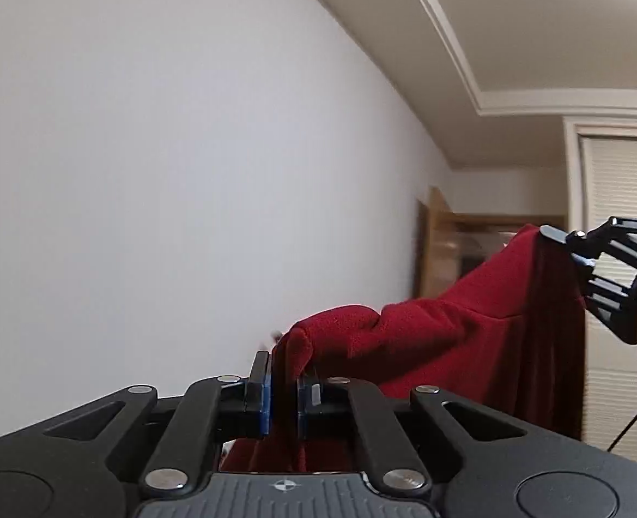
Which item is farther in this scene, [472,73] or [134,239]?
[472,73]

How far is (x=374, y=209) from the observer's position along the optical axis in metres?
1.700

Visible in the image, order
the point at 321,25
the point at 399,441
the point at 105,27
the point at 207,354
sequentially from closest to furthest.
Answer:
the point at 399,441
the point at 105,27
the point at 207,354
the point at 321,25

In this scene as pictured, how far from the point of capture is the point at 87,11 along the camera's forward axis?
63.7cm

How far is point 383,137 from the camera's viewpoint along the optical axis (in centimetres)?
182.4

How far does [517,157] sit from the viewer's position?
8.265ft

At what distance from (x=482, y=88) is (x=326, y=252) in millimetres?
1496

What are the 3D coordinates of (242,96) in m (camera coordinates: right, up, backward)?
(-0.201, 0.447, -1.039)

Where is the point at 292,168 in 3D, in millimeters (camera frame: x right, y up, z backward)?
(-78, 277, -1219)

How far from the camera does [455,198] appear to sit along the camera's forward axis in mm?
2849

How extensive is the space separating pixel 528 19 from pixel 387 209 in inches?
45.68

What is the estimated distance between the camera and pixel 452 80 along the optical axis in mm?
1953

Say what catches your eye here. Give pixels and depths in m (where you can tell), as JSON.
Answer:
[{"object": "plain white wall", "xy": [119, 150], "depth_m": 0.729}, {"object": "dark red fleece garment", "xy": [456, 335]}]

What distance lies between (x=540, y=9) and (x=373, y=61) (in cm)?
89.9

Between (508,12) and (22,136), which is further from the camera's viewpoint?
(508,12)

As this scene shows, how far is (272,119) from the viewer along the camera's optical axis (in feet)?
3.748

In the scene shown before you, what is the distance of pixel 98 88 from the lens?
0.680 metres

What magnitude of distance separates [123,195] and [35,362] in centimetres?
37.1
